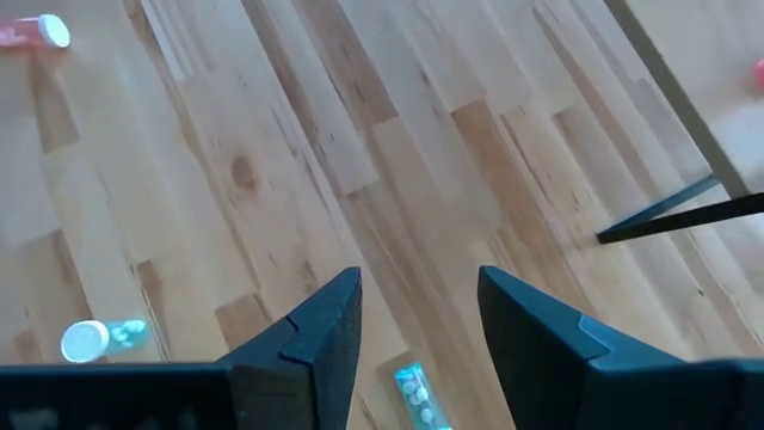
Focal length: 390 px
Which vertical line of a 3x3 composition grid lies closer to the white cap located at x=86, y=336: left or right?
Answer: Left
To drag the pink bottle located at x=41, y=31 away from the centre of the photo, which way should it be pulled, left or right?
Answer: Left
